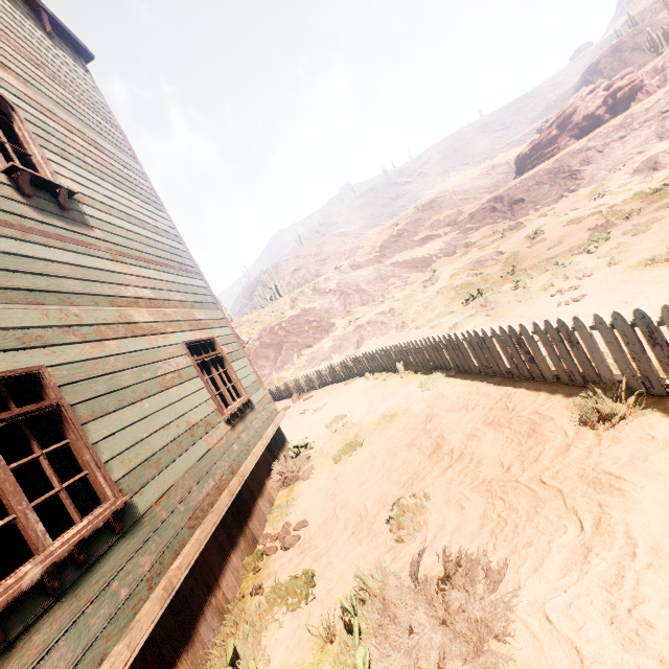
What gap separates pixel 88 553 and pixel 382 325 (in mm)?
20129

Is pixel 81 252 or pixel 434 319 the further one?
pixel 434 319

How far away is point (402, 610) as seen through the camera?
8.24 feet

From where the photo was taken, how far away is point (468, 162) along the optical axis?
232 ft

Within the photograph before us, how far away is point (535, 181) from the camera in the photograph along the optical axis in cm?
3522

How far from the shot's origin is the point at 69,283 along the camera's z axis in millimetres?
4027

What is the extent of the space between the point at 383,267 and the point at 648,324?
31.8 metres

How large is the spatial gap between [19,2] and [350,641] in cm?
1168

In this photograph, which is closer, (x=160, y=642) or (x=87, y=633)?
(x=87, y=633)

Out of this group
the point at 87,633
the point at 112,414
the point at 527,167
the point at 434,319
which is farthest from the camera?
the point at 527,167

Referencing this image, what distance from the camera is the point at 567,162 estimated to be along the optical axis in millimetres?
33469

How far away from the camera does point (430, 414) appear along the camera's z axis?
6348 millimetres

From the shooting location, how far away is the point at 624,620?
1.96 meters

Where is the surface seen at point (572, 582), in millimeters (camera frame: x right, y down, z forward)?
(1636, 1708, 2301)

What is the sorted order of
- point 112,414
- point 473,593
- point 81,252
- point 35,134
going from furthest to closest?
point 35,134, point 81,252, point 112,414, point 473,593

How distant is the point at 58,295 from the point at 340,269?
35.1 m

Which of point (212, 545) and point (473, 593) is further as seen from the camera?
point (212, 545)

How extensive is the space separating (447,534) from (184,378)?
4208mm

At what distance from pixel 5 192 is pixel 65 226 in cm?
70

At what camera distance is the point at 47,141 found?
5.11 meters

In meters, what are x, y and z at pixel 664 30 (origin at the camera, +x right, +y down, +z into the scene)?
(40.76, -37.53, 41.34)

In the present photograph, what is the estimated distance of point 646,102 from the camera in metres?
30.6

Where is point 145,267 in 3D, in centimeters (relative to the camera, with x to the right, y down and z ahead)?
(-334, -120, 593)
